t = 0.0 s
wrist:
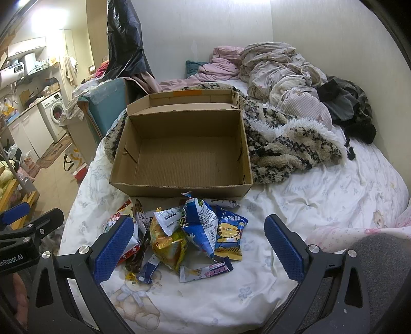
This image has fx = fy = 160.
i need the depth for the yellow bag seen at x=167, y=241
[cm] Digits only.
21.7

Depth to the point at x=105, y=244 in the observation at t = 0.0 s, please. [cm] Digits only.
7.1

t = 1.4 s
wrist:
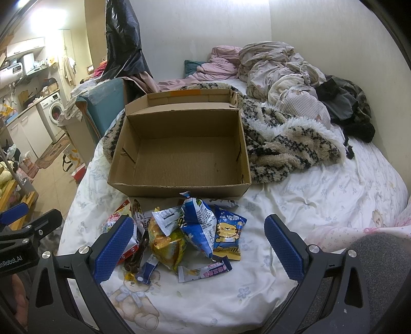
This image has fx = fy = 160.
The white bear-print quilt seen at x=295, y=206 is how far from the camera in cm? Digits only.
29.6

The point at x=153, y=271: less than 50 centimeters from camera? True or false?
True

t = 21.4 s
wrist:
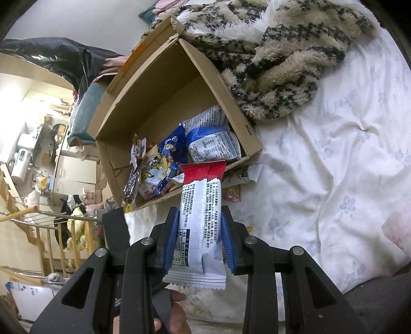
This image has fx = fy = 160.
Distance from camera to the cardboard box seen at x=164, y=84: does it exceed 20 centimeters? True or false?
True

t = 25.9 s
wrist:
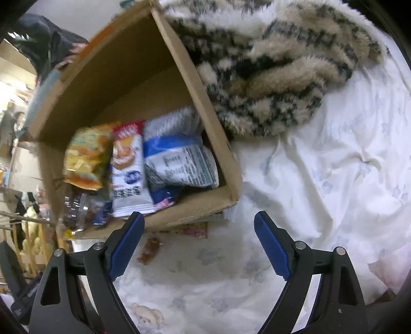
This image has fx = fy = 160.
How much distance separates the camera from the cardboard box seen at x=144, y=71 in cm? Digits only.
17.9

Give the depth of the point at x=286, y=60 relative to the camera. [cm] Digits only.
10.8

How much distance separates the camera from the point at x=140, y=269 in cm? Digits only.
19.8

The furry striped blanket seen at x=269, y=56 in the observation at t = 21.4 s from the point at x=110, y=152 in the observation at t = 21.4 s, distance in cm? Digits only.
35.7

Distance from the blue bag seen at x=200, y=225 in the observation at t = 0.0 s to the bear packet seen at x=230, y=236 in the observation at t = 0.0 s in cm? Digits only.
6.4

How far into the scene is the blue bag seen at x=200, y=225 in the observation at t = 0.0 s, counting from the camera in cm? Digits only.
21.1

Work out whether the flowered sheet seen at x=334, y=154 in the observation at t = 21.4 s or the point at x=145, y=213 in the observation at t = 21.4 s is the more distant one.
point at x=145, y=213 in the observation at t = 21.4 s

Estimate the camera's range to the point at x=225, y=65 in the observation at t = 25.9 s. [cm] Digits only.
15.8

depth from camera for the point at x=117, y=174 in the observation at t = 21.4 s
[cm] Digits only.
32.0

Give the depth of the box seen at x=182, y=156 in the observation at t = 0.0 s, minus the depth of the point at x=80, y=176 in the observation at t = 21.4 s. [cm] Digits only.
-171.7

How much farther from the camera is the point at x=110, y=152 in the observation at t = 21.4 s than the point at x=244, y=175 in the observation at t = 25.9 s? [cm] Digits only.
15.4

